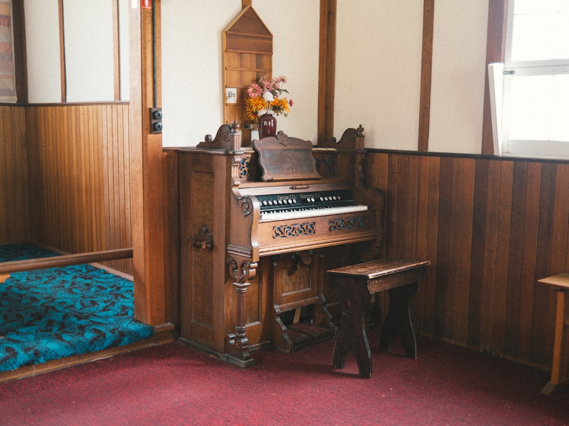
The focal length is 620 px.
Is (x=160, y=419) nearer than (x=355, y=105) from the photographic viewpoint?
Yes

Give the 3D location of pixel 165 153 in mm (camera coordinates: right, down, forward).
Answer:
(-832, -415, 4332)

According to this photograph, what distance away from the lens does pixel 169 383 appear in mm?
3750

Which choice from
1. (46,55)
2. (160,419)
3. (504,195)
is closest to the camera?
(160,419)

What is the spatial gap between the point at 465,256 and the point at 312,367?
1361 millimetres

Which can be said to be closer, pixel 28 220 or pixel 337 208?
pixel 337 208

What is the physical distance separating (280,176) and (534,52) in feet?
6.03

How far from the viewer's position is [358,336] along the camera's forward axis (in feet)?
12.7

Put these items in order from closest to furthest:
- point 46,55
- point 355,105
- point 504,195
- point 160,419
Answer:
point 160,419
point 504,195
point 355,105
point 46,55

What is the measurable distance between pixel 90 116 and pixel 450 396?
12.8ft

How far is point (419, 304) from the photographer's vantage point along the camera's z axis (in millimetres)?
4723

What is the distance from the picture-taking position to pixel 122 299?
4.93 m

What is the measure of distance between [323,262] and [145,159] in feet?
5.02

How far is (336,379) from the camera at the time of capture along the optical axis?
3.86m

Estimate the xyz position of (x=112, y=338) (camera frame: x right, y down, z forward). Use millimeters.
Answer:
(-1142, 835, 4133)

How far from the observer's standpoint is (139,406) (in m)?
3.42

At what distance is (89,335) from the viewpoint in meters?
4.08

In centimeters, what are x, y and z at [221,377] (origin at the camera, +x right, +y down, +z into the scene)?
(-39, 102, 386)

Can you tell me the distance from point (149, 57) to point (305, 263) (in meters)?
1.81

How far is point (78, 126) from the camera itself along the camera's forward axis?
5793 mm

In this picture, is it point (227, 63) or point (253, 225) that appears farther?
point (227, 63)

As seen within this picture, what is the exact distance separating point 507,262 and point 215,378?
208cm

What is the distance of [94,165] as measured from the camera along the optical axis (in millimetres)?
5652
